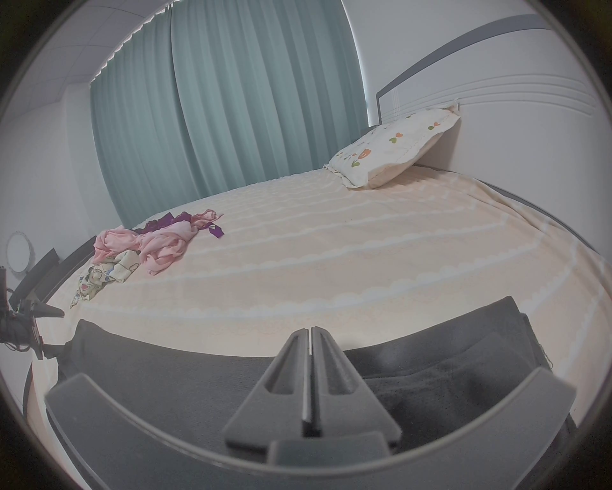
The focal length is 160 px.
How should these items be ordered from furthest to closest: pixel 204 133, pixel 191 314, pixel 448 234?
pixel 204 133 → pixel 448 234 → pixel 191 314

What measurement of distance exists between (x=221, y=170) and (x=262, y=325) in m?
1.581

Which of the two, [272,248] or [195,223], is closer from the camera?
[272,248]

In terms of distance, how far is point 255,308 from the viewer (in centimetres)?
16.1

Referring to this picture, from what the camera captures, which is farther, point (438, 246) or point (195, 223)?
point (195, 223)

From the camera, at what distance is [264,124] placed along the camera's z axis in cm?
114.7

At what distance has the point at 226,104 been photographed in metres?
1.040

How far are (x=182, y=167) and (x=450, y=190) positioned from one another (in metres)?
1.882

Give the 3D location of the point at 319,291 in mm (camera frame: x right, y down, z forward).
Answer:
(14, 47, 164)

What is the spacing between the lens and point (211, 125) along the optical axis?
1123 mm

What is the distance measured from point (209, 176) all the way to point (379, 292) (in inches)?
66.40

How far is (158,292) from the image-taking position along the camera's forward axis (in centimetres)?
21.2

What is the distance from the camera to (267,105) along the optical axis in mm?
1065

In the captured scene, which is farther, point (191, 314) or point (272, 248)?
point (272, 248)

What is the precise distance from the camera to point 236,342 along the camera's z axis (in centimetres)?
12.8

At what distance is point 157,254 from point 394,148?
65.1 centimetres

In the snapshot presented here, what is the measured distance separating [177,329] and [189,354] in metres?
0.050

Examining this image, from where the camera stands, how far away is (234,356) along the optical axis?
0.370 ft

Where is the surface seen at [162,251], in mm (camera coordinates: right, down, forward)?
(-300, 13, 279)

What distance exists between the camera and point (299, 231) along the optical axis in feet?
0.947

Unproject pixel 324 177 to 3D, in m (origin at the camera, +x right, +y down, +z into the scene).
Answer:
(0.082, -0.281, 0.661)

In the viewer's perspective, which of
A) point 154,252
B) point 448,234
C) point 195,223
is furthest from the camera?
point 195,223

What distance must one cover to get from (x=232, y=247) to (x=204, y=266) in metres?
0.062
